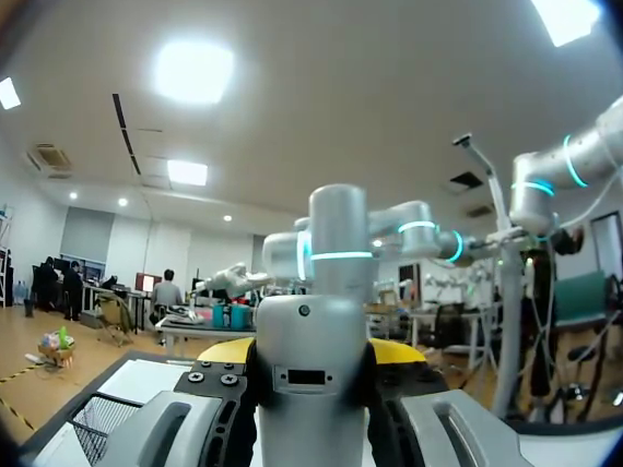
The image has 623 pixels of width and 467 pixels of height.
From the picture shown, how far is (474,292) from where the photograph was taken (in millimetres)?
2549

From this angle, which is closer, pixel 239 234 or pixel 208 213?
pixel 208 213

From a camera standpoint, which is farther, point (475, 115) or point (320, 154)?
point (320, 154)

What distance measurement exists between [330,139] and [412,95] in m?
1.030

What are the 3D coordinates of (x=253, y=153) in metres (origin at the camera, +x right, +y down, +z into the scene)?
(-0.714, -0.984, 2.652)

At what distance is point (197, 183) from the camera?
327.6 cm

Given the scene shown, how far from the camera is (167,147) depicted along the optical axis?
2.360 m

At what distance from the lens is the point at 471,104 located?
5.023 feet

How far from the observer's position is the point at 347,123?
2137mm

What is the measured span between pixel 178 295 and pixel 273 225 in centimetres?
242.1

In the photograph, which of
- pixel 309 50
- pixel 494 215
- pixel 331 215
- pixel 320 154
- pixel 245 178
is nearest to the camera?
pixel 331 215

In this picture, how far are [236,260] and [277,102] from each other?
3.628 metres

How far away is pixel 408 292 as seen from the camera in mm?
4892

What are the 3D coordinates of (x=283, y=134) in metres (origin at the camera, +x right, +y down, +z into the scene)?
(-0.303, -1.072, 2.336)

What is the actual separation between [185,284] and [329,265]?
4.676m

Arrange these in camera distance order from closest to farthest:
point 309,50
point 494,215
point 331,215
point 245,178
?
point 331,215, point 309,50, point 245,178, point 494,215

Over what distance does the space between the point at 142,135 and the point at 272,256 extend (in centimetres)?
277.8

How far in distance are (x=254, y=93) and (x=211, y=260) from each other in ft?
11.962

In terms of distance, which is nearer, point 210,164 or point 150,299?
point 210,164

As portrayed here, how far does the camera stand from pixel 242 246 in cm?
490.0

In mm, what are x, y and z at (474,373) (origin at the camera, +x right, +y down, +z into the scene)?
(1800, 1535, 1720)

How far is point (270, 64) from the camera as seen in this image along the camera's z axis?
4.787 ft

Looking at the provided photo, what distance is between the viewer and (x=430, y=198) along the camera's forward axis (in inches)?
137.16
